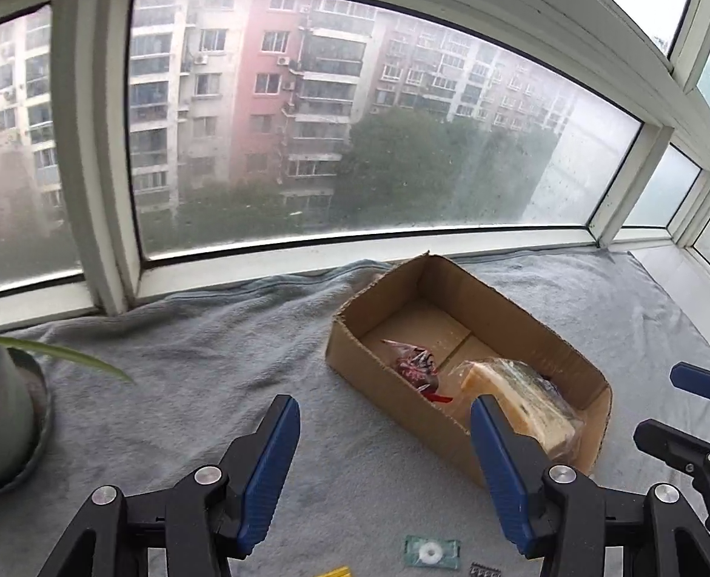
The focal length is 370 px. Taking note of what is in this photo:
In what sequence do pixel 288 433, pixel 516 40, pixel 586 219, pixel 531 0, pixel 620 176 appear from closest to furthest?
1. pixel 288 433
2. pixel 531 0
3. pixel 516 40
4. pixel 620 176
5. pixel 586 219

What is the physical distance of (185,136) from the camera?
0.976ft

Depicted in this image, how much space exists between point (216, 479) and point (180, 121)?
1.029 ft

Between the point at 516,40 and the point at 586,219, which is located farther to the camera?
the point at 586,219

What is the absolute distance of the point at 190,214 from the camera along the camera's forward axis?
0.355m

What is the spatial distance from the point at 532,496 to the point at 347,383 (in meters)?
0.279

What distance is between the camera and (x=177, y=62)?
0.805ft

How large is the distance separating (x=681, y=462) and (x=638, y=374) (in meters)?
0.415

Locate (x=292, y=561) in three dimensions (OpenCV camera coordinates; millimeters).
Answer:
(-49, 191, 209)

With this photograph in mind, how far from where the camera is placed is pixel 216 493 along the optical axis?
0.069m

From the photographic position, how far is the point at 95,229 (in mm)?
252

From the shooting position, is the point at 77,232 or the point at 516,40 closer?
the point at 77,232

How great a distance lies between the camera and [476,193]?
0.512 meters

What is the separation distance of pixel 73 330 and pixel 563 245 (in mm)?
773

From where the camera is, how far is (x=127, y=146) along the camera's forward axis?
0.885 ft

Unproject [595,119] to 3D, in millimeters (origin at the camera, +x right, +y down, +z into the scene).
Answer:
(396, -294, 485)

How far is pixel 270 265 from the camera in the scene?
0.411 meters
